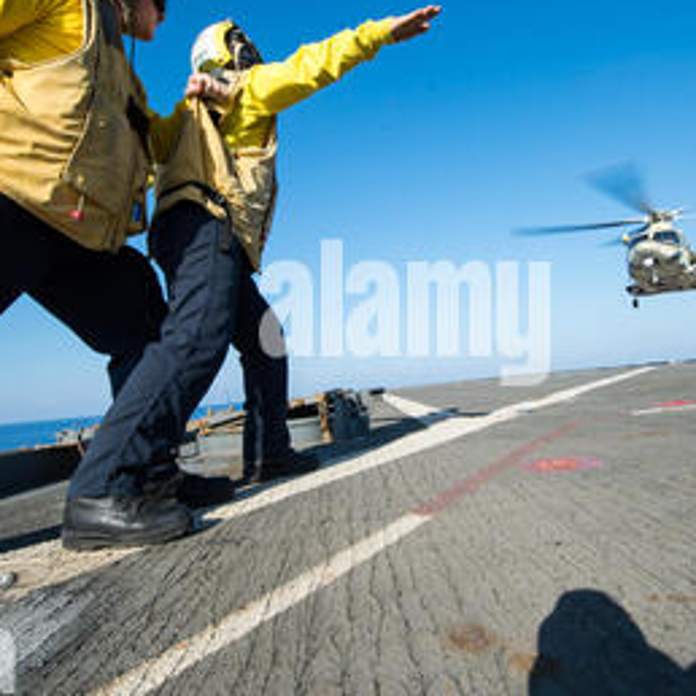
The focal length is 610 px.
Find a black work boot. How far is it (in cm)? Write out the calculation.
Pixel: (122, 522)
Opposite edges: (63, 527), (192, 519)
Span in the image = sqrt((192 - 63)^2 + (527 - 519)^2) = 129 px
Physical span ≈ 27.3 cm
Distance = focal length * physical span / span in the image = 610 * 27.3 / 129 = 129.1 cm
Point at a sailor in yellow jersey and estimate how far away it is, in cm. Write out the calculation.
Pixel: (230, 241)
Opposite edges: (182, 495), (279, 63)
Span in the image = sqrt((279 - 182)^2 + (495 - 63)^2) = 443 px
Physical span ≈ 117.8 cm
Distance = focal length * physical span / span in the image = 610 * 117.8 / 443 = 162.2 cm
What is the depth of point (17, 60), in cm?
121.8
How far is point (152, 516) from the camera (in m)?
1.30
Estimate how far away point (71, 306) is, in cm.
153.4
